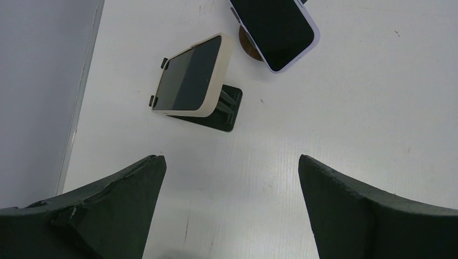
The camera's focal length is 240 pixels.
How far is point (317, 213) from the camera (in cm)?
11.5
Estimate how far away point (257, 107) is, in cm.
36.8
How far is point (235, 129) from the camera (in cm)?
36.6
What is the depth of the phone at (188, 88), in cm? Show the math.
Physical size: about 7.7 cm
Edges: (181, 115), (202, 41)
Size in the image = sqrt((202 - 181)^2 + (115 - 41)^2) = 77 px
Depth = focal length * physical size / size in the image = 240 * 7.7 / 77 = 24.0 cm
